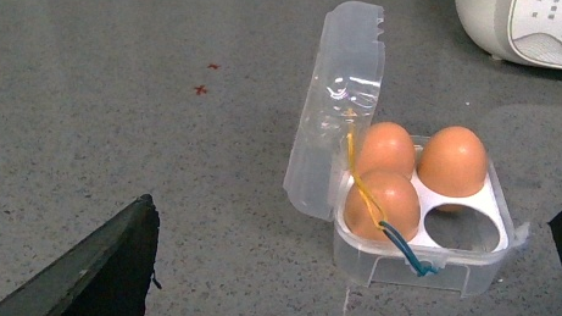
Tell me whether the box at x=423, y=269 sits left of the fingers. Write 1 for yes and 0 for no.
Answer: 0
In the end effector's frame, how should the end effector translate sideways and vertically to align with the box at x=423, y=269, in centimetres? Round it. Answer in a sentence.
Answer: To center the box at x=423, y=269 on the tool axis, the gripper moves 5 centimetres to the right and 13 centimetres down.
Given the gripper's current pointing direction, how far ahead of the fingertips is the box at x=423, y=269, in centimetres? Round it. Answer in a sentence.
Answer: The box at x=423, y=269 lies ahead of the gripper tips, along the gripper axis, by 10 centimetres.
